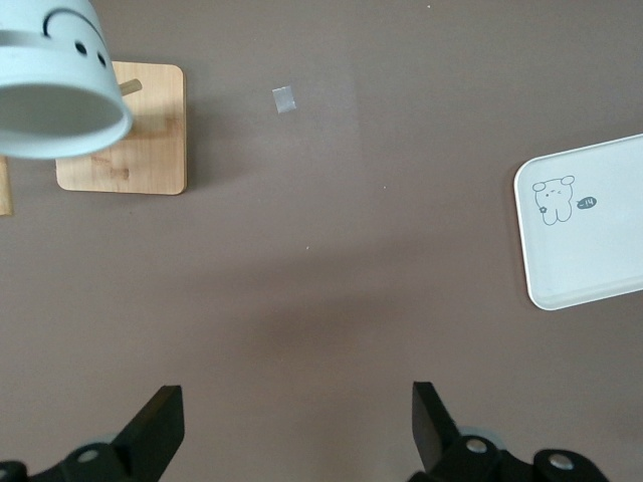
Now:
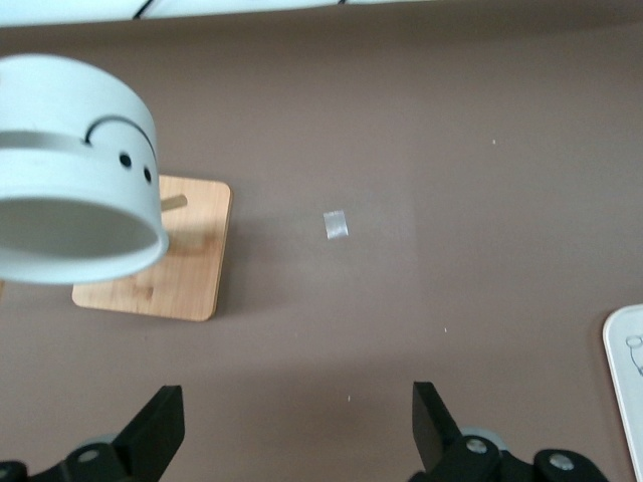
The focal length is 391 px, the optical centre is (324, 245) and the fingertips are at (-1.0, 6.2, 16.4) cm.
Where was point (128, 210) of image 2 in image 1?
[93, 90]
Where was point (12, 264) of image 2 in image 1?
[5, 143]
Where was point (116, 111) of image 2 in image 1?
[62, 4]
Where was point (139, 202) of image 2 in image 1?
[100, 83]
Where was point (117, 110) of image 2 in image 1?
[63, 3]
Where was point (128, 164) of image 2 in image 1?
[83, 51]
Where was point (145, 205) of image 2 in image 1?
[105, 85]
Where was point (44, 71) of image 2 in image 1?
out of view
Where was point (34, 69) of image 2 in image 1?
out of view
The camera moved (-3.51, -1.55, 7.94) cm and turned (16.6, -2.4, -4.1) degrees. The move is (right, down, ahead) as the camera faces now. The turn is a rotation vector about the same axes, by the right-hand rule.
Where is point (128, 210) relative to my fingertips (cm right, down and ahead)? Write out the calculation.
In image 1: (93, 90)
Lens distortion: small, but the point shifts too little to triangulate reliably
Depth by eye ≈ 17.6 cm
Right of the camera = (x - centre x) · depth / focal length = (128 - 324) · 17.6 / 391 = -8.8 cm
Down from the camera = (y - centre y) · depth / focal length = (210 - 245) · 17.6 / 391 = -1.6 cm
Offset = (right, down, depth) - fingertips = (-8.8, -1.6, 17.6) - (-1.0, 6.2, 16.4) = (-7.8, -7.8, 1.2) cm
Between the fingers? no
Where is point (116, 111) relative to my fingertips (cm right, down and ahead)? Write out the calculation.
In image 1: (62, 4)
Lens distortion: small, but the point shifts too little to triangulate reliably
Depth by eye ≈ 19.4 cm
Right of the camera ≈ -10.5 cm
Down from the camera ≈ -6.7 cm
Offset = (right, down, depth) - fingertips = (-10.5, -6.7, 19.4) - (-1.0, 6.2, 16.4) = (-9.5, -12.9, 3.0) cm
Between the fingers? no
